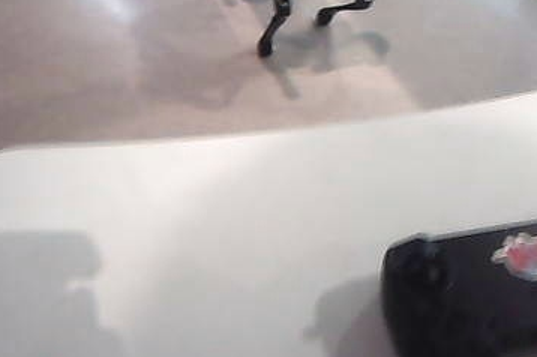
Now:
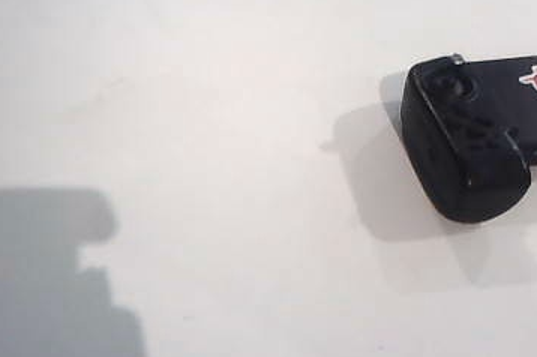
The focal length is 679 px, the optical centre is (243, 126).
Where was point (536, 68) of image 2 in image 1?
[509, 239]
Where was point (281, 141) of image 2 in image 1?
[265, 330]
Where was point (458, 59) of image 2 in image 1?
[431, 245]
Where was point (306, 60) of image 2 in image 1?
[286, 231]
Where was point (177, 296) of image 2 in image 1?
out of view
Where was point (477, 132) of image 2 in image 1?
[455, 328]
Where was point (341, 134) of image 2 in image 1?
[323, 317]
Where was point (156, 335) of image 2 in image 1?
out of view
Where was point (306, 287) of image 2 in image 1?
out of view
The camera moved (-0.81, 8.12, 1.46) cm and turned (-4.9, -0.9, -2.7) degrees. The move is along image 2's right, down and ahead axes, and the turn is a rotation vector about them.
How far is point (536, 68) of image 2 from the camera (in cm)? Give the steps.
Match in image 1: (509, 239)
Lens distortion: small
Corrected for the turn = (509, 239) rotated by (4.9, 0.9, 2.7) degrees = (514, 193)
Parallax in y = 193 - 68 = 125 px
Pixels from centre = 193 - 126 = 67 px
Depth = (focal length * move down - pixels from centre * move ahead) / parallax = (679 * 8.12 - 67 * 1.46) / 125 = (5513.48 - 97.82) / 125 = 5415.66 / 125 = 43.3 cm
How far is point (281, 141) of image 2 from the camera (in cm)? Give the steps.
Match in image 1: (265, 330)
Lens distortion: small
Corrected for the turn = (265, 330) rotated by (4.9, 0.9, 2.7) degrees = (267, 269)
Parallax in y = 269 - 141 = 128 px
Pixels from centre = 269 - 126 = 143 px
Depth = (focal length * move down - pixels from centre * move ahead) / parallax = (679 * 8.12 - 143 * 1.46) / 128 = (5513.48 - 208.78) / 128 = 5304.7 / 128 = 41.4 cm
